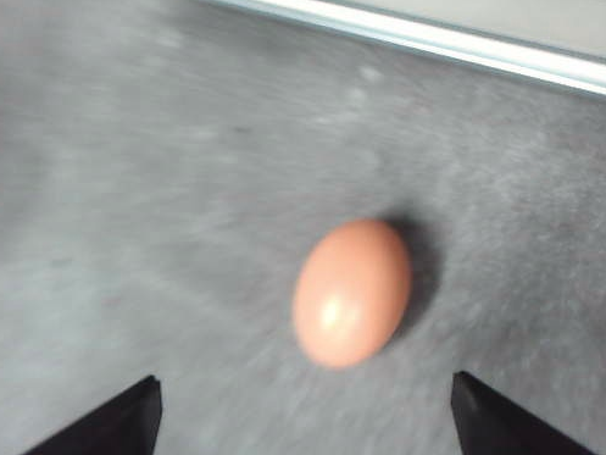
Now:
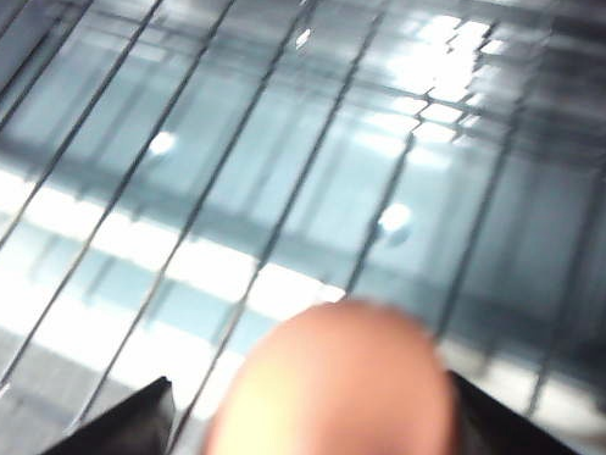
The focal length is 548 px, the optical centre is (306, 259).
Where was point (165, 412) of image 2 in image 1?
on the gripper
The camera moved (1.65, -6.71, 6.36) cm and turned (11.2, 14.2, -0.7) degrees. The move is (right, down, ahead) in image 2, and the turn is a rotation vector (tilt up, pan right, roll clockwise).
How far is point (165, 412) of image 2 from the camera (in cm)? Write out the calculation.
In image 1: it moves with the camera, so can't triangulate
Depth by eye ≈ 11.6 cm
